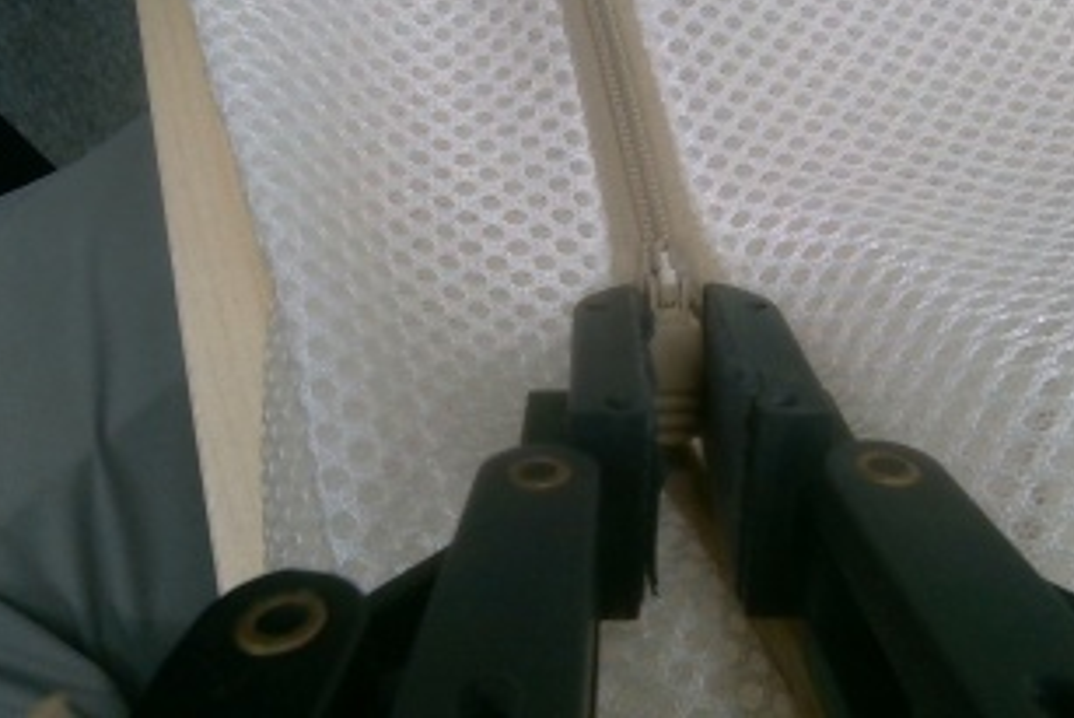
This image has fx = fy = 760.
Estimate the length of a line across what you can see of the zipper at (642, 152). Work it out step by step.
True span ≈ 1.2 cm
Endpoints: (598, 164), (672, 145)
Span in the image = √((672 − 598)² + (164 − 145)²) = 76 px
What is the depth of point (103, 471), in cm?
19.9
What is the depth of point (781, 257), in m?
0.105
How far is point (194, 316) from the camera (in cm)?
14.9
